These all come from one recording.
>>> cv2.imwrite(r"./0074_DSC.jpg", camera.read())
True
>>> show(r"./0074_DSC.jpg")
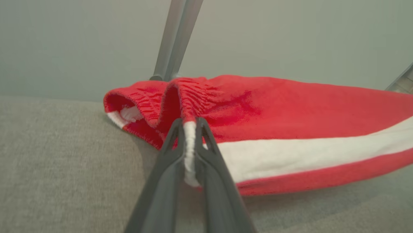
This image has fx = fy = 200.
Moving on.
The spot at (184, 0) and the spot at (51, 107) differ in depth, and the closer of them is the spot at (51, 107).
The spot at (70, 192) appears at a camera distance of 13.4 cm.
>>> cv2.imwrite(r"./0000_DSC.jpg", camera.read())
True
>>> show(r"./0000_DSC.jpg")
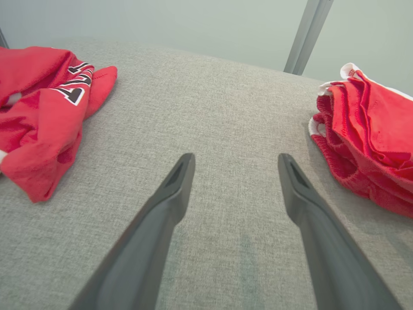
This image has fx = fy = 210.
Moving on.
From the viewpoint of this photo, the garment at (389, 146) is 15.4 cm away.
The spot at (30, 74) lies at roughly 21.0 cm from the camera.
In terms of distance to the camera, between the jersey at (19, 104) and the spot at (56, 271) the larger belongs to the jersey at (19, 104).
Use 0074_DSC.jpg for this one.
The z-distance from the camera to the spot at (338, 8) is 57.0 cm.
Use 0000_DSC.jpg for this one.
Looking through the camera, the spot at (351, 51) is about 59.7 cm away.
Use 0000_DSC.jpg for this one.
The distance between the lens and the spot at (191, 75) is 30.0 cm.
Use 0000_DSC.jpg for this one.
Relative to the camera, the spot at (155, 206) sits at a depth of 7.8 cm.
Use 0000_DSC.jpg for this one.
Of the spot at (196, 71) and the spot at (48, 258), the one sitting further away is the spot at (196, 71).
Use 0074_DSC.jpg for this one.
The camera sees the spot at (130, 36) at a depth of 42.2 cm.
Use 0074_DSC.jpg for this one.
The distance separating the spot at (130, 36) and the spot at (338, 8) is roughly 55.9 cm.
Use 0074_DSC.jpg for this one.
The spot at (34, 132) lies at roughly 15.9 cm from the camera.
